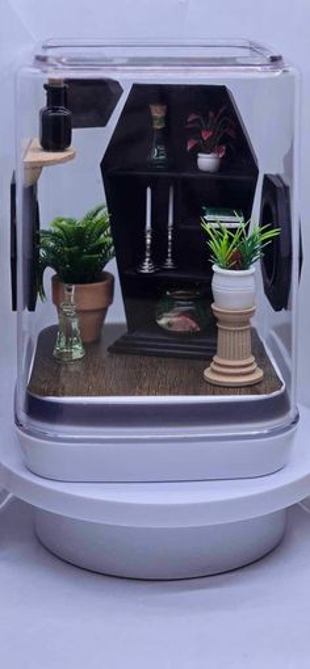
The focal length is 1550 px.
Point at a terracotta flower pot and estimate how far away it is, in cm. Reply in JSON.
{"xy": [88, 303], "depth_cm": 43.2}
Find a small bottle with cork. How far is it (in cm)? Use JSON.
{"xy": [55, 117], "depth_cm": 41.0}
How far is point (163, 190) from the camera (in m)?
0.43
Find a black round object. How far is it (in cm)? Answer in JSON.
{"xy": [279, 244], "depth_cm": 41.4}
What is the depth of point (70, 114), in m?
0.41
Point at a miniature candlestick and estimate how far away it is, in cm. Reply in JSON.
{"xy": [147, 239], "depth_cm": 43.4}
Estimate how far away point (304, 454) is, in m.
0.42
